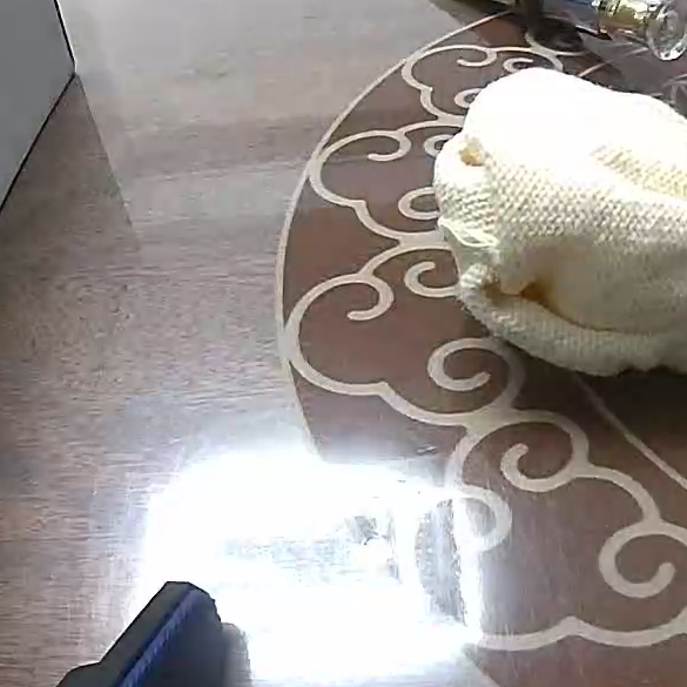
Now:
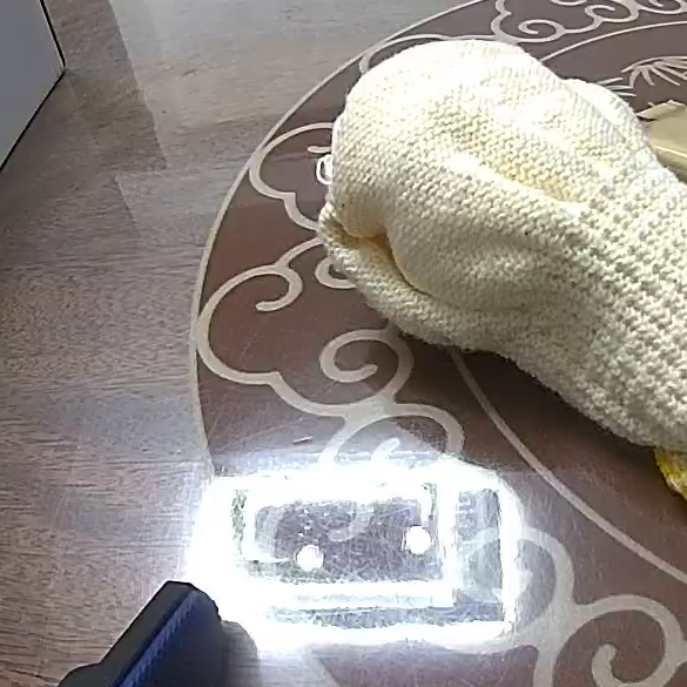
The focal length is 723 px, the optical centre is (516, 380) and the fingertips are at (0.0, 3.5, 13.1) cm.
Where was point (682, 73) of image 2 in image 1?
out of view
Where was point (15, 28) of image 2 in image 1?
[27, 29]
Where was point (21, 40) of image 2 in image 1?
[34, 41]
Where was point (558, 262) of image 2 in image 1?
out of view
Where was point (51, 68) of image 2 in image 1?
[62, 72]
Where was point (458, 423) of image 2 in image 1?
[580, 426]
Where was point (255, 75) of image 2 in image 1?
[292, 81]
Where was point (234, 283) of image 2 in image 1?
[318, 292]
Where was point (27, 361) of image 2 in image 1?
[88, 376]
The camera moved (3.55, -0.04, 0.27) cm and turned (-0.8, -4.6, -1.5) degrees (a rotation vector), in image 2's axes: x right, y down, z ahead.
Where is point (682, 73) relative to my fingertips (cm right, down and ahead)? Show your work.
Same point in image 1: out of view, so can't triangulate
Depth by eye ≈ 21.8 cm
Right of the camera ≈ 5.5 cm
Down from the camera ≈ -10.1 cm
From the fingertips = (right, down, depth) − fingertips = (5.5, -10.1, 21.8) − (0.0, 3.5, 13.1) = (5.5, -13.6, 8.7) cm
Is that point where the fingertips would close? no
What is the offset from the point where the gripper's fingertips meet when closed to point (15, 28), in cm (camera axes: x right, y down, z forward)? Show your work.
Same point in image 1: (27, 29)
Lens distortion: too large to triangulate
Depth by eye ≈ 19.7 cm
Right of the camera ≈ -18.6 cm
Down from the camera ≈ -13.1 cm
From the fingertips = (right, down, depth) − fingertips = (-18.6, -13.1, 19.7) − (0.0, 3.5, 13.1) = (-18.6, -16.6, 6.6) cm
Is that point where the fingertips would close? no
